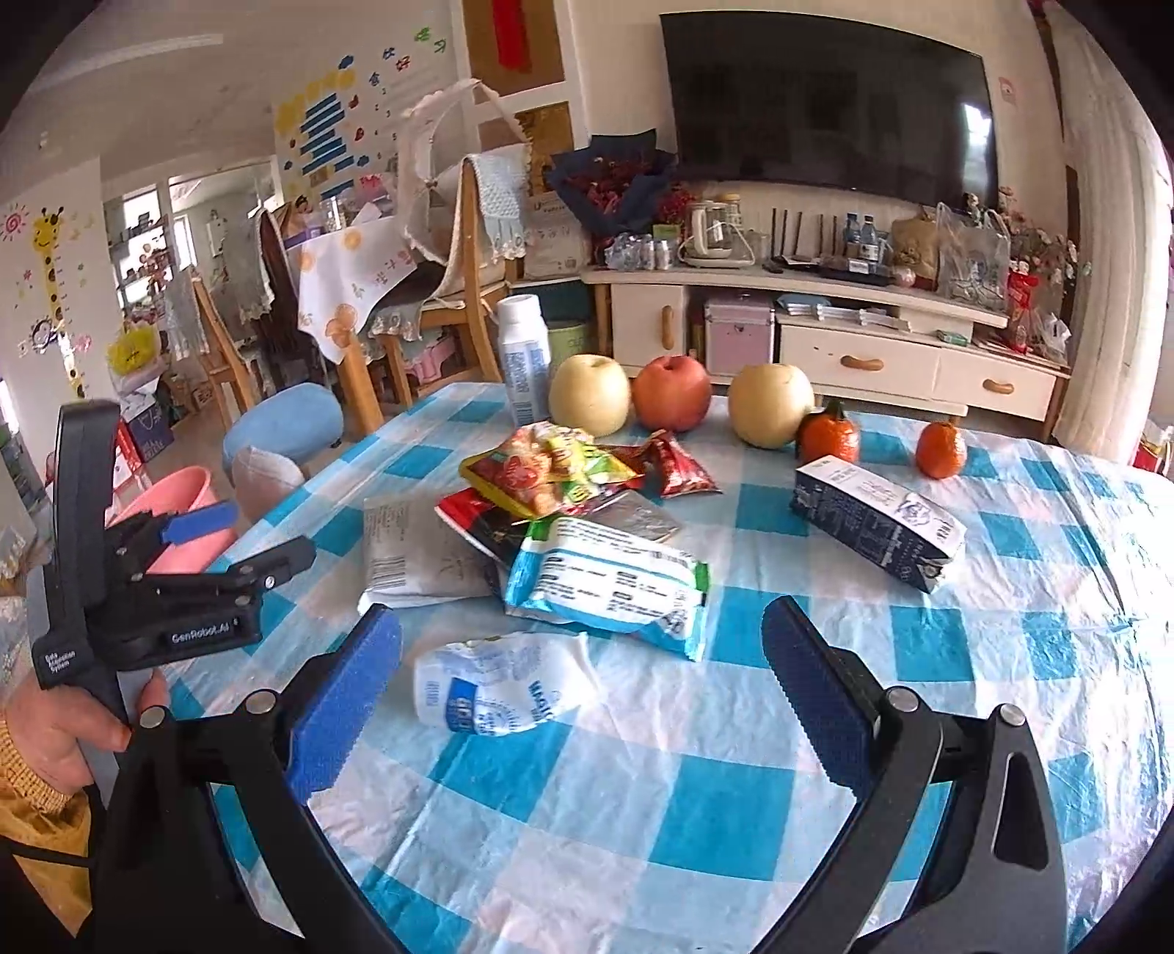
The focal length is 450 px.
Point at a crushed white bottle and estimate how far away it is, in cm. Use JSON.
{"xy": [523, 343], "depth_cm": 40.9}
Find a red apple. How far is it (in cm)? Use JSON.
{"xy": [670, 392], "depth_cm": 39.4}
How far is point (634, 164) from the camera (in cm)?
124.1
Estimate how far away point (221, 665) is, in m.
0.225
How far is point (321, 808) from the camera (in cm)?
15.3
